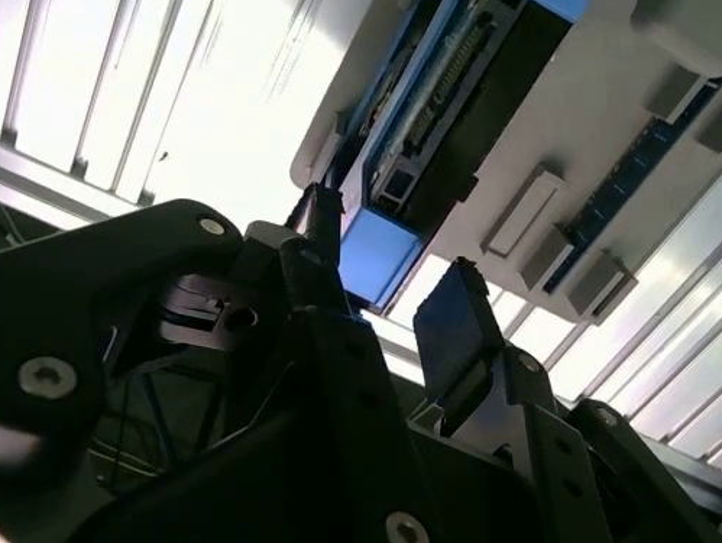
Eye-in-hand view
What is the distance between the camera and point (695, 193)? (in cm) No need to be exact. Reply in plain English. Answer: The distance from the camera to point (695, 193) is 33 centimetres.
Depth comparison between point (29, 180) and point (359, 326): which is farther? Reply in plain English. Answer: Comparing point (29, 180) with point (359, 326), the object at greater depth is point (29, 180).
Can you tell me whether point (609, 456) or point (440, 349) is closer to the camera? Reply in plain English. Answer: Between point (440, 349) and point (609, 456), the nearer to the camera turns out to be point (609, 456).
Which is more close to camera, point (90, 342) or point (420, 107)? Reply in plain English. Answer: When point (90, 342) and point (420, 107) are compared by distance to the camera, the closer is point (90, 342).
